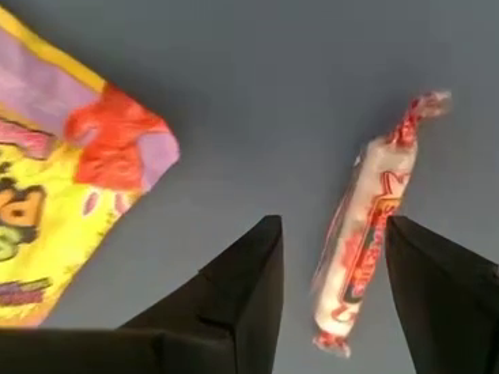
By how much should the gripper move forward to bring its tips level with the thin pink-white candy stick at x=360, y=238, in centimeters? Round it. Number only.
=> 1
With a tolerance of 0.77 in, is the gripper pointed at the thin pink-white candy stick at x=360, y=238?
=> Yes.
